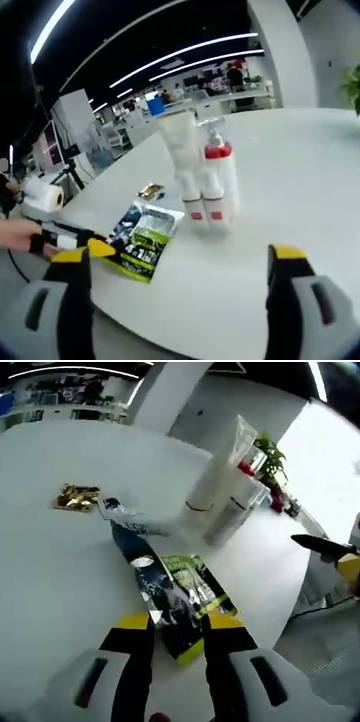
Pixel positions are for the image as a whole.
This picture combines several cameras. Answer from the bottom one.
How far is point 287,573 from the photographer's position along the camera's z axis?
33.6cm

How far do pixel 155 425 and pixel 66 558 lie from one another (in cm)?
289.2

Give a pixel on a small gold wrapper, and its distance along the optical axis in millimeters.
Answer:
[75, 497], 188 millimeters

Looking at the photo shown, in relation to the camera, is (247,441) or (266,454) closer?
(247,441)

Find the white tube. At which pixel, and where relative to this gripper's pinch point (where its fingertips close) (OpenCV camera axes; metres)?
[212, 482], offset (0.054, -0.138, 0.088)

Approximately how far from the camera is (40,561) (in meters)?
0.111

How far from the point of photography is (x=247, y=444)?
0.178 meters

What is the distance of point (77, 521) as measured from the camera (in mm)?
166

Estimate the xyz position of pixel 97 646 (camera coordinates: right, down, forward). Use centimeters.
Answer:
(-6.5, 8.3, 9.4)

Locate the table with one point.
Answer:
[16, 580]

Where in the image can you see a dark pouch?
(169,591)

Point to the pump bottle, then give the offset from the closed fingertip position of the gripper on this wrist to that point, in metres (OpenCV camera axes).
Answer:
[237,508], offset (0.086, -0.100, 0.082)

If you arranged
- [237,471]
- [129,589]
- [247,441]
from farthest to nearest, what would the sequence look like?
[237,471], [247,441], [129,589]

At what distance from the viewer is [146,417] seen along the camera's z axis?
76.92 inches

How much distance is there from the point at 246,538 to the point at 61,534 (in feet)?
1.136

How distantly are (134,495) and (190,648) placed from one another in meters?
0.237

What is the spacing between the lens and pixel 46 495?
0.536 feet

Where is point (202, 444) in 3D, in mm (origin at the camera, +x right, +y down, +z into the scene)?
(443, -1832, 2546)

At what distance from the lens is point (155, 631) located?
0.126 m

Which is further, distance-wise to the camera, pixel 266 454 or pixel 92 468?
pixel 266 454

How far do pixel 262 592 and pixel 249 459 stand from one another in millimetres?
220

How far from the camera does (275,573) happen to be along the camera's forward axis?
0.998 ft
